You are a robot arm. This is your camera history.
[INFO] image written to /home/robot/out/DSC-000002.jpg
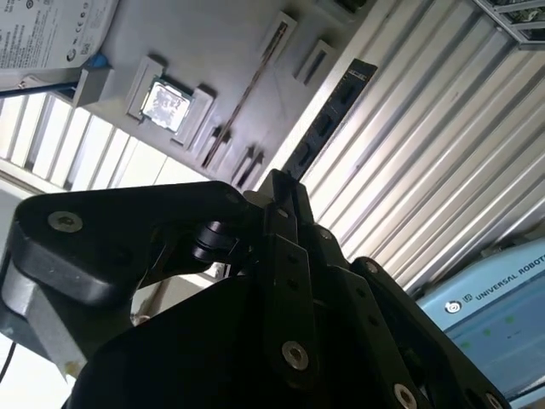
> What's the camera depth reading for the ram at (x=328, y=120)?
14.5 centimetres
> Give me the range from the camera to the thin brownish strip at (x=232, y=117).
29.7 centimetres
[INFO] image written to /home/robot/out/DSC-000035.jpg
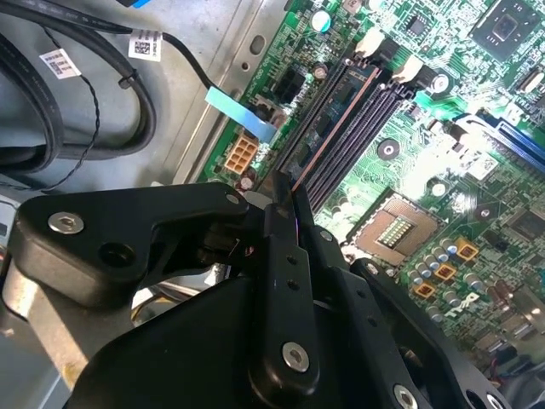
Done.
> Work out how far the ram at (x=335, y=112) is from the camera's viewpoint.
16.5 centimetres
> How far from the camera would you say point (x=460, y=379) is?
8.0 centimetres
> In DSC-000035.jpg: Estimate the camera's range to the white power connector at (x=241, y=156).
17.0 centimetres
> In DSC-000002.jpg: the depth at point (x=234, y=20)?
26.6 centimetres
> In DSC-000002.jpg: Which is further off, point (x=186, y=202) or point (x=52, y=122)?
point (x=52, y=122)
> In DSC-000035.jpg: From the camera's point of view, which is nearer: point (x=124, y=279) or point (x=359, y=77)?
point (x=124, y=279)
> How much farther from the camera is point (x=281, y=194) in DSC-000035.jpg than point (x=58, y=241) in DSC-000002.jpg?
7.3 centimetres
